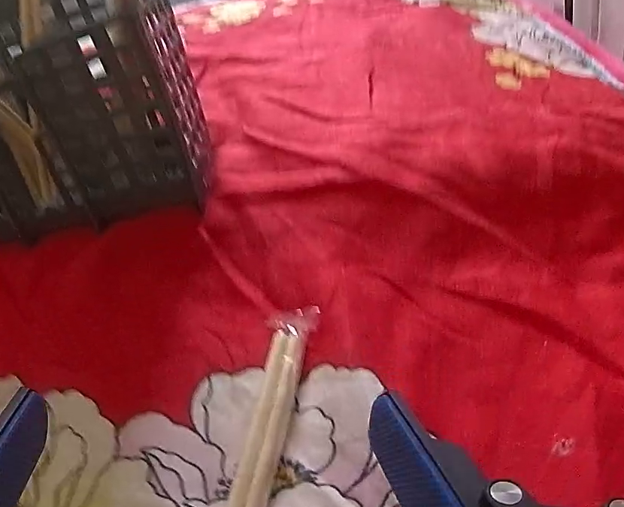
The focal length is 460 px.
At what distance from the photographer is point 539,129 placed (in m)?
0.21

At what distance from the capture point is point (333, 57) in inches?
12.87

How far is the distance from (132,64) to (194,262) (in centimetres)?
9.0

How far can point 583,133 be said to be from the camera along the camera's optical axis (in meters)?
0.20

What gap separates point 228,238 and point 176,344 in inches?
2.15

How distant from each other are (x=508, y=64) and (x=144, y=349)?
0.30 meters

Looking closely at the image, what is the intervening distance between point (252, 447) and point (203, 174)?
5.49 inches

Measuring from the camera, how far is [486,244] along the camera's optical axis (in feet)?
0.58

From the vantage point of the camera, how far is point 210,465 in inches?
5.16

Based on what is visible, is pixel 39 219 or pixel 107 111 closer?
pixel 107 111

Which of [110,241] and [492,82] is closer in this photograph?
[110,241]

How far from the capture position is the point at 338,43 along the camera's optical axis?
0.35 metres

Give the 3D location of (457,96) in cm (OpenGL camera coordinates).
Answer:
(9.1, 9.3, -25.9)

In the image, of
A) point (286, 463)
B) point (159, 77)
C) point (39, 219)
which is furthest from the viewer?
point (39, 219)

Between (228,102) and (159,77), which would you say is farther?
(228,102)

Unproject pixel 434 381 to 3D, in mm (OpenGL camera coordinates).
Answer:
(41, -40, -141)

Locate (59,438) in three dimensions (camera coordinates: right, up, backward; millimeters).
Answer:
(-89, -68, -139)

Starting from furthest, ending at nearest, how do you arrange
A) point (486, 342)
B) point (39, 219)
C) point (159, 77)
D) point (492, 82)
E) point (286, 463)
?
point (492, 82)
point (39, 219)
point (159, 77)
point (486, 342)
point (286, 463)

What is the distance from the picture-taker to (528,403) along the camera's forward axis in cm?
13.0

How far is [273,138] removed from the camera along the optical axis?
24.4 centimetres

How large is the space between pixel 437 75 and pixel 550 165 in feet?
0.40

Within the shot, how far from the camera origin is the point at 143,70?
17.4 centimetres

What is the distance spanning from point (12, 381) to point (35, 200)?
4.15 inches
